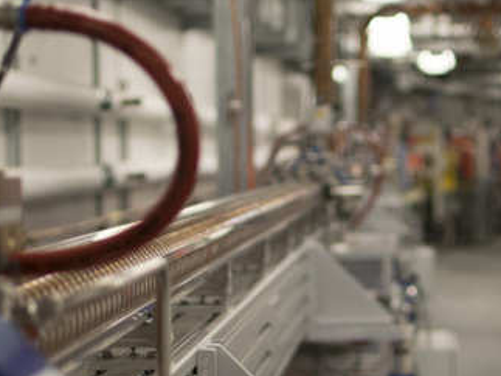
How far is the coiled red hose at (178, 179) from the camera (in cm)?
111.2
